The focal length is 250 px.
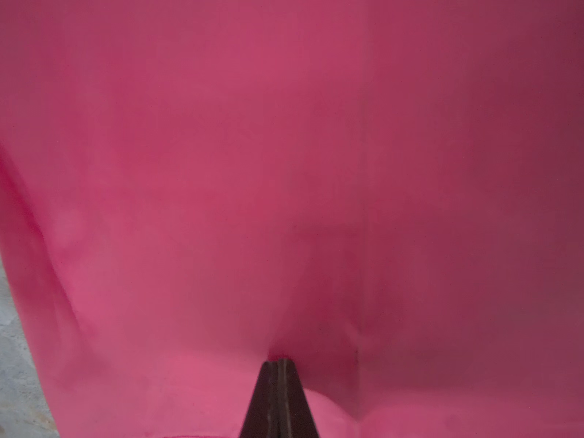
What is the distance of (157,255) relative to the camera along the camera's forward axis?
0.088 m

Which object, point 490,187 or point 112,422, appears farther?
point 112,422

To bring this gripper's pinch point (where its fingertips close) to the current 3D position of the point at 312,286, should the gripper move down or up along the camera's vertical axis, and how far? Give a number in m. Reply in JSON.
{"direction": "up", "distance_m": 0.031}

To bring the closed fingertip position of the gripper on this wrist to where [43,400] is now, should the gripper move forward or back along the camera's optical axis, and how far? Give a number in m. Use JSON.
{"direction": "forward", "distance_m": 0.048}

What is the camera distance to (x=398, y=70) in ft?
0.224

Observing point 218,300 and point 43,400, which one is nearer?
point 218,300

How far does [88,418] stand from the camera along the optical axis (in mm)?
112

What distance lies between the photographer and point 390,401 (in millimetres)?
98

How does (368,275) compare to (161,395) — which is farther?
(161,395)

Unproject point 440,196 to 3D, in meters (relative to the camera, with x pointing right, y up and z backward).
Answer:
(0.045, 0.006, -0.078)

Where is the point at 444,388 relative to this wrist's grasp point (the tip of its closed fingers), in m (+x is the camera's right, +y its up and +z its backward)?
(0.062, -0.006, -0.001)

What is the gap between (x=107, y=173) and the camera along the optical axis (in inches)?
3.20

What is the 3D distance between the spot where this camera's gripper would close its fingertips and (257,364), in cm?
0.9

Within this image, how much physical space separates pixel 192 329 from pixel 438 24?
0.390ft

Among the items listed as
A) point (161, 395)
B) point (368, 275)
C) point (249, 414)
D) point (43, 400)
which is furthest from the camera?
point (43, 400)

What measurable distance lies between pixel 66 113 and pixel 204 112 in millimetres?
46

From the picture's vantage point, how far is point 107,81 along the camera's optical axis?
0.073 metres

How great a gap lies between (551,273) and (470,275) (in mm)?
22

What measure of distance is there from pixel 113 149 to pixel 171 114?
2.4 centimetres

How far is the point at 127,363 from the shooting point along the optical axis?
10.3 cm

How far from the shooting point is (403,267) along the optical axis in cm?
8.4

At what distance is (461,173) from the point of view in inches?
2.98

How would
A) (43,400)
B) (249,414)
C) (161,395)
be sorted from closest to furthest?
(249,414) < (161,395) < (43,400)

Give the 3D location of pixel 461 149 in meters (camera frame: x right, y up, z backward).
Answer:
(0.048, 0.018, -0.074)

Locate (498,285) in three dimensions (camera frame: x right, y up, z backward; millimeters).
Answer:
(67, -20, -83)

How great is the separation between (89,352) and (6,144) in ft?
0.275

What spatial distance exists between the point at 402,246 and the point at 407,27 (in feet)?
0.187
